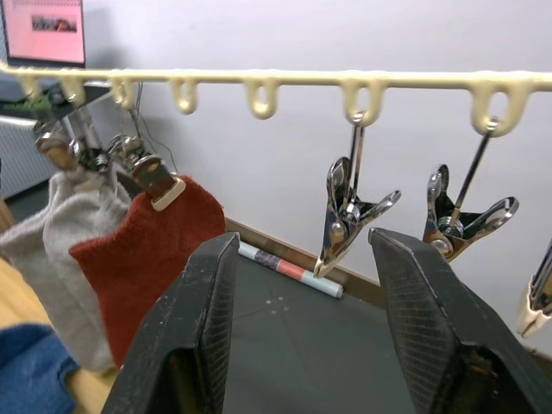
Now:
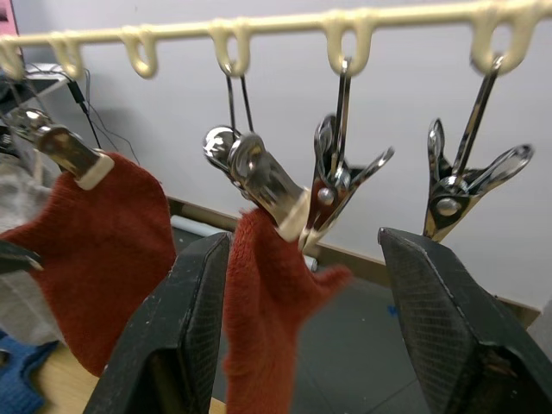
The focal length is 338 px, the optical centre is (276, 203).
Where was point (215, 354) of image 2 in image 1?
on the gripper
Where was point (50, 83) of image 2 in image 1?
[104, 91]
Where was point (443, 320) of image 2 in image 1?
on the gripper
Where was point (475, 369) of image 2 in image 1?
on the gripper
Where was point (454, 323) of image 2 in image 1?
on the gripper
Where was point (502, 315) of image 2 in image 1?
on the gripper
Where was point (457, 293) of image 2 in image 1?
on the gripper
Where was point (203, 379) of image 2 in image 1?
on the gripper
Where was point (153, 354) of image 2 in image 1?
on the gripper
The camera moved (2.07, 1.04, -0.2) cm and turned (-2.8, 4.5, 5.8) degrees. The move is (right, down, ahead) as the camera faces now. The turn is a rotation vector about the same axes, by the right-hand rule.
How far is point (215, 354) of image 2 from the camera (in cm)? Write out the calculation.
Same point in image 1: it moves with the camera, so can't triangulate
Depth ≈ 7.9 cm
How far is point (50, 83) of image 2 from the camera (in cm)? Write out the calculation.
Same point in image 1: (104, 91)
Lens distortion: small
Without the rotation = (104, 91) rotated by (2.8, -4.5, -5.8) degrees = (54, 87)
Shift in x = 54 − 50 = 4 px, too small to triangulate
Depth ≈ 87.2 cm
